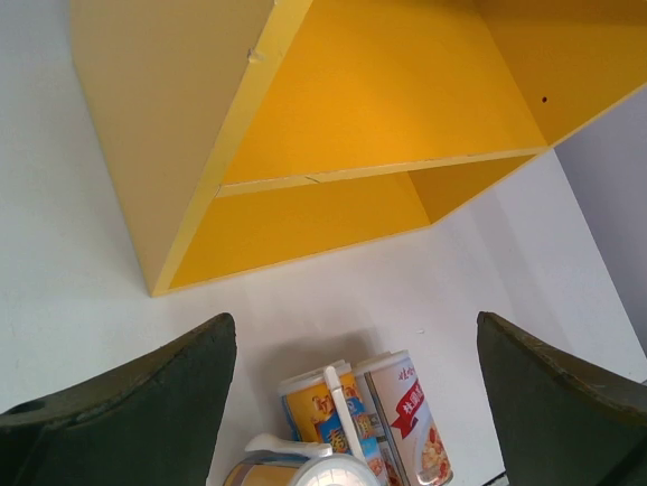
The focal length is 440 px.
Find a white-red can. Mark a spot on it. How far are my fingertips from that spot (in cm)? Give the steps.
Where the fingertips would meet: at (355, 324), depth ≈ 14.9 cm
White-red can: at (414, 454), depth ≈ 37.3 cm
Ahead = object depth − fingertip depth = 37.3 − 14.9 = 22.4 cm
Right of the fingertips ≈ 4.8 cm
Down from the fingertips ≈ 14.0 cm
Total distance = √(ahead² + right² + down²) = √(22.4² + 4.8² + 14.0²) = 26.8 cm
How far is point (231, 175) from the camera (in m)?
0.226
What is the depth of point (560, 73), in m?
0.386
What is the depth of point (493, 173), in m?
0.464
